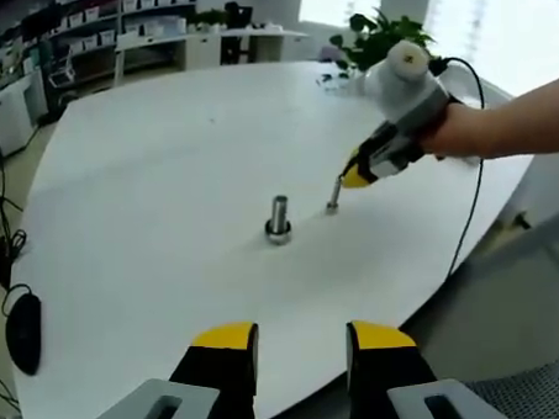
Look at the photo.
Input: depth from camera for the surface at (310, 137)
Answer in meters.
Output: Approximately 0.583 meters.
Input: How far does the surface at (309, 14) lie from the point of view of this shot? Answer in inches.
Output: Approximately 128.3 inches.
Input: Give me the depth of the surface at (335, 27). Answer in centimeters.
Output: Approximately 307.3 centimeters.
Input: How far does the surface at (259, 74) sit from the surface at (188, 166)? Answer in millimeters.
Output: Approximately 706 millimeters.
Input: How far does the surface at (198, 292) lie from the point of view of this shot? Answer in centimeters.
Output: Approximately 28.6 centimeters.
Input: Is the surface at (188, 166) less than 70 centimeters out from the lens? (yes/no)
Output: Yes.
